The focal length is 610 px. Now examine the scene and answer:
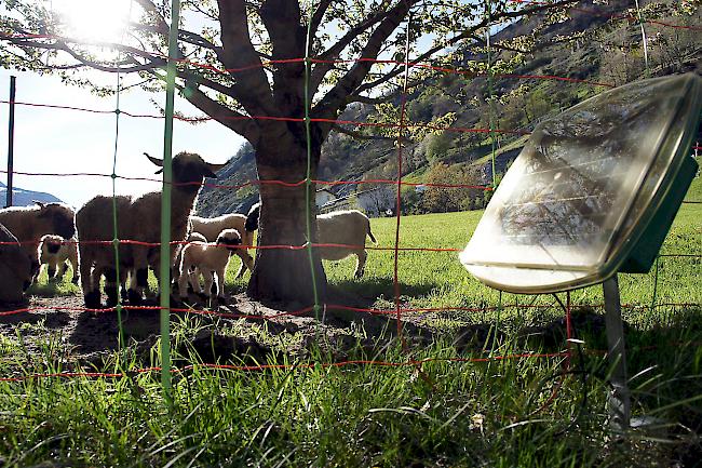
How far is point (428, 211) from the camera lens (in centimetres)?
5309

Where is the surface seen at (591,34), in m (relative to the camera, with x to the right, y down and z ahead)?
(3.37, -2.80, 8.48)

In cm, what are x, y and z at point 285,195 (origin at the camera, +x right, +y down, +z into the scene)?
(-79, -47, 729)

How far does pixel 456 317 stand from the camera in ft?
19.9

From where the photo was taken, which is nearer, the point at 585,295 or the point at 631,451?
the point at 631,451

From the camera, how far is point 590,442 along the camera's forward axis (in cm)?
235

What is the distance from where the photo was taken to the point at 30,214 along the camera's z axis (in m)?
10.4

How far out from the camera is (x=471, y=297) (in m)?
7.26

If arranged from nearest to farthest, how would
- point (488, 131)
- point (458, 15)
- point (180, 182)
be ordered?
1. point (488, 131)
2. point (180, 182)
3. point (458, 15)

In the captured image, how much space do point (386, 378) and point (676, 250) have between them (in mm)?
10626

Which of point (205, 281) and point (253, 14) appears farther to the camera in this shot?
point (253, 14)

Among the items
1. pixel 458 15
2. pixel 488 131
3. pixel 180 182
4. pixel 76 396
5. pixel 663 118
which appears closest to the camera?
pixel 663 118

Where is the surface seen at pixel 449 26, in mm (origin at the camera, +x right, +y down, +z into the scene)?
(1492, -3131, 9141)

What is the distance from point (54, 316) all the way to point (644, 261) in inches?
220

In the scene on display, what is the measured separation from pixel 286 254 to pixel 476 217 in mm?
20055

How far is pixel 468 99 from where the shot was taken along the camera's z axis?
1027 centimetres

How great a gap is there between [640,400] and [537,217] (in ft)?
3.94

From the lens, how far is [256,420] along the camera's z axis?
248 centimetres

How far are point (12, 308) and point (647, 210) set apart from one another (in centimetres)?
697

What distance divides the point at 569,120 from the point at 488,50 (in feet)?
4.27

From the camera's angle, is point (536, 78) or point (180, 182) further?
point (180, 182)

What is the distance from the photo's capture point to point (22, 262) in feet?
24.4

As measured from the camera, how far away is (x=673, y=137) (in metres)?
2.09
